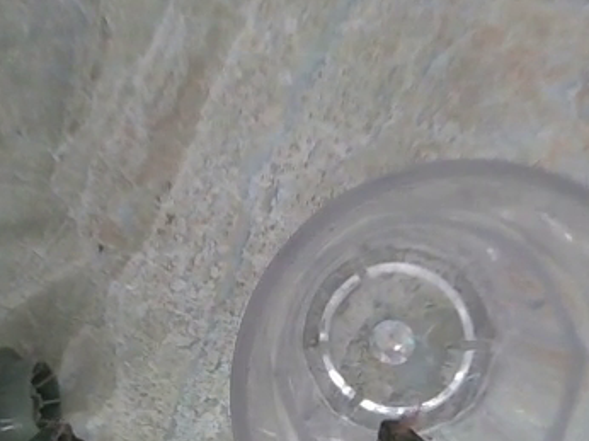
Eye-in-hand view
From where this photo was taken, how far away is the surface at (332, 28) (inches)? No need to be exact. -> about 8 inches
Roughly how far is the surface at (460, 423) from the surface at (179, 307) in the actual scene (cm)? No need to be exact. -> about 9 centimetres
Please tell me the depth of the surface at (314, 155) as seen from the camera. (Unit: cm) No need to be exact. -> about 21 centimetres
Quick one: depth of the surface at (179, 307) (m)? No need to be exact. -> about 0.21 metres
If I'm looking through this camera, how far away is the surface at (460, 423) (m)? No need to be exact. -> about 0.21 metres
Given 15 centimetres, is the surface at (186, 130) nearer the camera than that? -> no
